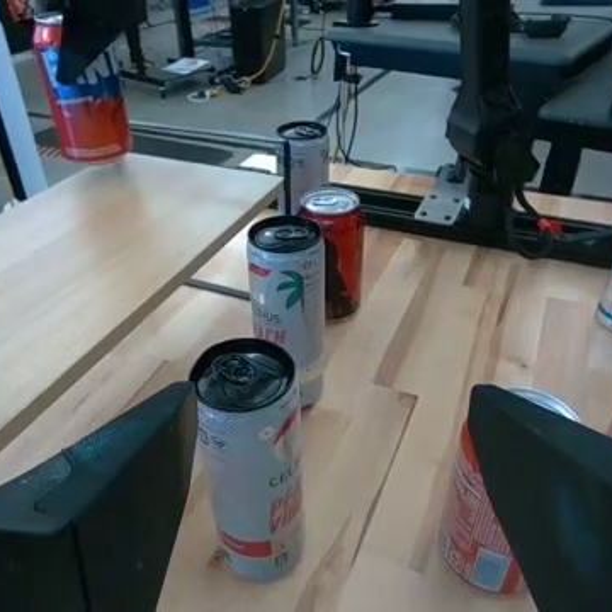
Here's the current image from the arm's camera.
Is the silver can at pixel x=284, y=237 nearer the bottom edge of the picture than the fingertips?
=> No.
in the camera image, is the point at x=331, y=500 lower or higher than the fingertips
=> In the camera image, the point at x=331, y=500 appears lower than the fingertips.
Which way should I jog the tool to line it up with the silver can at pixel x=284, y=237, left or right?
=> Easy: left.
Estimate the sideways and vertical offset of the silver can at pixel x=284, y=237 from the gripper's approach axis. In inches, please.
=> Move the gripper 0.4 in left and 1.2 in down.
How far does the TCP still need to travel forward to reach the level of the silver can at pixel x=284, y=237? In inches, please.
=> Roughly 11.6 in ahead of the tips.
